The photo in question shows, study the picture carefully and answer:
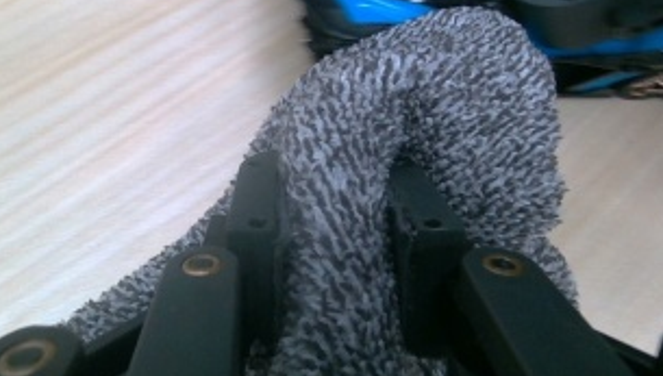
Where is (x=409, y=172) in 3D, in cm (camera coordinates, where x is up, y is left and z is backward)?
(0.3, -1.3, -8.3)

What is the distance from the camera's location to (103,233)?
0.120m

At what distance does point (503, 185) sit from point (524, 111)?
0.014 metres

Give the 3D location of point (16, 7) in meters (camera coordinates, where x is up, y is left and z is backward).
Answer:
(0.054, 0.095, -0.129)

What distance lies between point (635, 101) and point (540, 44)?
6.1cm

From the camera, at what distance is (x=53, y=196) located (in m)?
0.119

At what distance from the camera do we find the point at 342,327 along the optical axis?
71mm

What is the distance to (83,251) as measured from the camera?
0.118 meters

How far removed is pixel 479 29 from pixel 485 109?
0.017 metres

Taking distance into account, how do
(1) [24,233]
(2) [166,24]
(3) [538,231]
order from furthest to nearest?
(2) [166,24] > (1) [24,233] > (3) [538,231]

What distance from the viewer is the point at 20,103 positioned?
123mm

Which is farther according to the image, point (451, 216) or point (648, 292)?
point (648, 292)

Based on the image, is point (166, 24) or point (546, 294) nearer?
point (546, 294)

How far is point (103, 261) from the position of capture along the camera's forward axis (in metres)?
0.118

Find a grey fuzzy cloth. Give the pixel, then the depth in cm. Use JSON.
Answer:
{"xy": [429, 118], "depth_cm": 8.2}

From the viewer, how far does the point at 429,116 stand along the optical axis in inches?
3.24

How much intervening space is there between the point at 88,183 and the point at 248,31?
0.066m

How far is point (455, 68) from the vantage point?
0.084m
